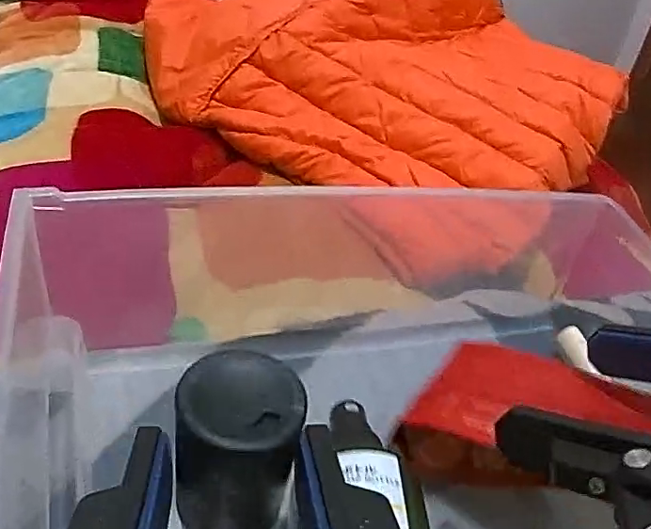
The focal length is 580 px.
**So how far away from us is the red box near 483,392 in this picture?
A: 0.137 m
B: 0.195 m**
B

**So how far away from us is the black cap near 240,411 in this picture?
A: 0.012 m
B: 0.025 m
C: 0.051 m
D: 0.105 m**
D

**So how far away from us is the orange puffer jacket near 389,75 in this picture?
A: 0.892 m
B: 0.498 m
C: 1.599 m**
B

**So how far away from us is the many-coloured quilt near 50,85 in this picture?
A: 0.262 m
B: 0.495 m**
B

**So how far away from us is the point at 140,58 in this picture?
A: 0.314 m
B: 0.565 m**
B

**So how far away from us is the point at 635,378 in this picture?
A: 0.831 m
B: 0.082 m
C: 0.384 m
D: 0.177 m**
D

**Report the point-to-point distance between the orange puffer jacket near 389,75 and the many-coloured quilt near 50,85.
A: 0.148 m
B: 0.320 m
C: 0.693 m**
B

